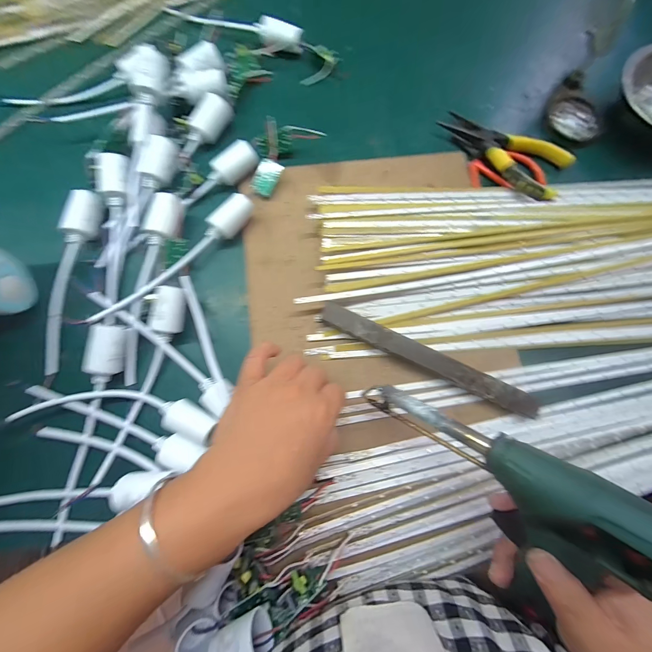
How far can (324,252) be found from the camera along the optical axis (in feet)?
0.961

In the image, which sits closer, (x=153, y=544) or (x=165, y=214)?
(x=153, y=544)

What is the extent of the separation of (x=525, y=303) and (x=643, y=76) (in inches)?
13.27

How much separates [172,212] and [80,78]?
0.239 metres

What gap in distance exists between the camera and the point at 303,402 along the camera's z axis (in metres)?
0.202

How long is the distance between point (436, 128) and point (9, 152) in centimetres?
50.9

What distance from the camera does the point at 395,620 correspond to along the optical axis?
0.179 meters

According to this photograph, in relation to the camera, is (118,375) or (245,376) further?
(118,375)

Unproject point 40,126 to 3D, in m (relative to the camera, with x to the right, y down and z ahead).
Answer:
(-0.347, -0.242, 0.353)

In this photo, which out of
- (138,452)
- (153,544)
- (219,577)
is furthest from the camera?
(138,452)

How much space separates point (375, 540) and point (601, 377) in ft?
0.881

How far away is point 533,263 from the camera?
29.7 cm

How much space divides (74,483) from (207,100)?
1.319ft

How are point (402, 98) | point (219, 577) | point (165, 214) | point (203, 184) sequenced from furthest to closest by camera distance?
point (402, 98) > point (203, 184) > point (165, 214) > point (219, 577)

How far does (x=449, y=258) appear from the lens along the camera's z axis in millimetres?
294

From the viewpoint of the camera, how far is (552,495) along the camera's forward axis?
16.4 cm

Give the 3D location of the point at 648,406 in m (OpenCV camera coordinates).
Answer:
(0.307, 0.076, 0.276)

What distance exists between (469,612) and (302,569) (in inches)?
4.71

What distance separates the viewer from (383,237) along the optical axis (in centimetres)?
29.7

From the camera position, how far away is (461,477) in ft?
0.860

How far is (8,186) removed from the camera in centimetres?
35.9

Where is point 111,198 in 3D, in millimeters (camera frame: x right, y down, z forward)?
(-223, -133, 302)

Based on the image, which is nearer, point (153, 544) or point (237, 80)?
point (153, 544)
